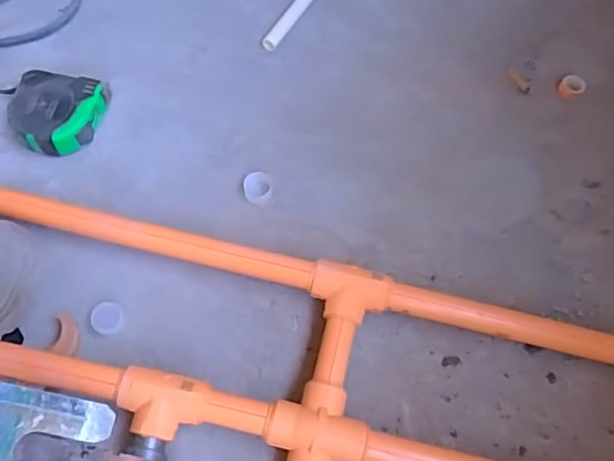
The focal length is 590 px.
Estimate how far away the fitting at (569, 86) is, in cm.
64.7
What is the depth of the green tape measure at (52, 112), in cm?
58.9
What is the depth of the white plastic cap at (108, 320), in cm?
51.4
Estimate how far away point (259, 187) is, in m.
0.569
